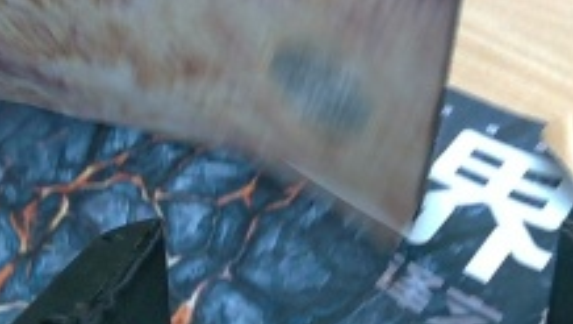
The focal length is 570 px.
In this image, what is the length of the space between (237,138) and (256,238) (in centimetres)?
2.8

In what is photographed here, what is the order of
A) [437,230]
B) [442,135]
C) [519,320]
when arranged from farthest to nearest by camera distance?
[442,135], [437,230], [519,320]

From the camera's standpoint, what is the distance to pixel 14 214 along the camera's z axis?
15.4 centimetres

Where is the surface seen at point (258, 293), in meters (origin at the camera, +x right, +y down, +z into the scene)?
(-0.006, 0.031, 0.132)

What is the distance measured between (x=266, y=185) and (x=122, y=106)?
0.156ft

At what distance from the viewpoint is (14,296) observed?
0.451ft

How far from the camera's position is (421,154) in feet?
0.407

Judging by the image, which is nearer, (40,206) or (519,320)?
(519,320)

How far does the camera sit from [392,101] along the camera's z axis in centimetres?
11.9

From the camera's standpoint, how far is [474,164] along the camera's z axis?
0.487ft

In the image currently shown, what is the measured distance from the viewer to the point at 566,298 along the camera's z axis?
0.087 meters

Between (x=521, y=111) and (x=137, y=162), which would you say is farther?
(x=521, y=111)

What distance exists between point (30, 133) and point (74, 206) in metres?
0.034

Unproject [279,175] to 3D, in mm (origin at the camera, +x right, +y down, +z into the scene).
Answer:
(-2, 4, 155)

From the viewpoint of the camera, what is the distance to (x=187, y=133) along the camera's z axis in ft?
0.533

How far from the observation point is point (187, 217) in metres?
0.149

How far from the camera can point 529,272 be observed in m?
0.123

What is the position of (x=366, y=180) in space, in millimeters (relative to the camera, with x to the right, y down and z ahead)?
(20, 5, 138)

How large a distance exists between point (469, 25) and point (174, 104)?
0.436 ft

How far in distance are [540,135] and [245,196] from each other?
0.262 feet

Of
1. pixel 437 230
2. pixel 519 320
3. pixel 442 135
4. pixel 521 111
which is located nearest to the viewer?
pixel 519 320

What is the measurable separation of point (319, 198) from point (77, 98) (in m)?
0.076

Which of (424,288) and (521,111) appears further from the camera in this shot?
(521,111)
